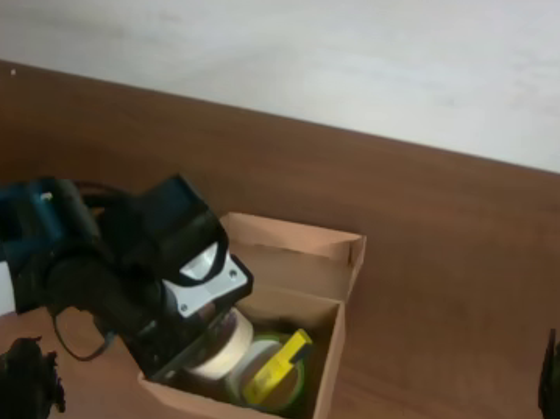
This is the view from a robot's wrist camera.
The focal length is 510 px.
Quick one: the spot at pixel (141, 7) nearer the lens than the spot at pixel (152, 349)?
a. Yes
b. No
b.
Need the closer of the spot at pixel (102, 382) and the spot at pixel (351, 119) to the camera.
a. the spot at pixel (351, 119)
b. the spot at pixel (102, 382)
b.
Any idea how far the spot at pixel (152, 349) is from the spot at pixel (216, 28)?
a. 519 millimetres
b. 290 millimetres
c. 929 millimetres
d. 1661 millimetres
a.
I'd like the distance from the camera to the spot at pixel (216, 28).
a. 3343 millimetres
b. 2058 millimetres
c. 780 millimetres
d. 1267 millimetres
c.
